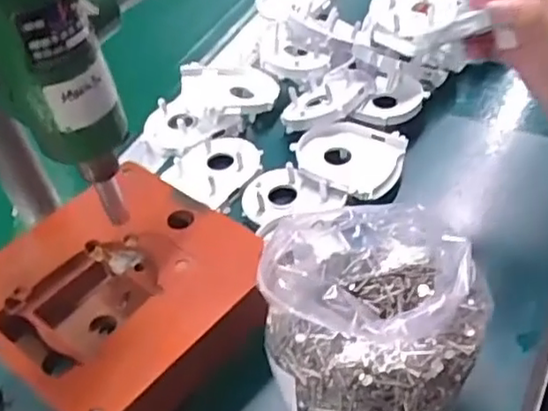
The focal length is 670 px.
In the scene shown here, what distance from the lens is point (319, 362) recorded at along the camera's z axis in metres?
0.326

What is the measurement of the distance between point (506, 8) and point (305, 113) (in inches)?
8.03

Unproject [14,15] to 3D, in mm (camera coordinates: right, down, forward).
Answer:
(-103, -76, 289)

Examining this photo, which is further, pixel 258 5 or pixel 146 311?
pixel 258 5

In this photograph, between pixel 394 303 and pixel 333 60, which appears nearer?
pixel 394 303

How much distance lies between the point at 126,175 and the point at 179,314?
0.125 m

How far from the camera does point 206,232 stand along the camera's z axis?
1.428 ft

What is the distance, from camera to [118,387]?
36.7 centimetres

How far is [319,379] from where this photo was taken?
32.5 centimetres

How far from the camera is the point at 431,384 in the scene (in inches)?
12.83

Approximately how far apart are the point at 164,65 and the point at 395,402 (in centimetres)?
113.2

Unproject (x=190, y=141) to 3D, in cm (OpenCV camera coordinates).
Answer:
(-7.0, -5.4, 58.8)

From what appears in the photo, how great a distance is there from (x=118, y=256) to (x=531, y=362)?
27.3 cm

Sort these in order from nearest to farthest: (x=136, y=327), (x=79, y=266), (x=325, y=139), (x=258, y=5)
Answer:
1. (x=136, y=327)
2. (x=79, y=266)
3. (x=325, y=139)
4. (x=258, y=5)

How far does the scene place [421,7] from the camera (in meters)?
0.645

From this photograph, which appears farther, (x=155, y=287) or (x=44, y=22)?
(x=155, y=287)

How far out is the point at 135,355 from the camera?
0.384 m

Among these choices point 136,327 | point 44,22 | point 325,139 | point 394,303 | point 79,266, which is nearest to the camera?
point 44,22

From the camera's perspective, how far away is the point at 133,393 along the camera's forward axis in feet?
1.192

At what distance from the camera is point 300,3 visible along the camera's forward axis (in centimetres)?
70.1

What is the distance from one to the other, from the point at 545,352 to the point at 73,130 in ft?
1.009

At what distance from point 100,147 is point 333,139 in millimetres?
246

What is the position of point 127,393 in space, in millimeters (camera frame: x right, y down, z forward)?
(-77, 101, 364)
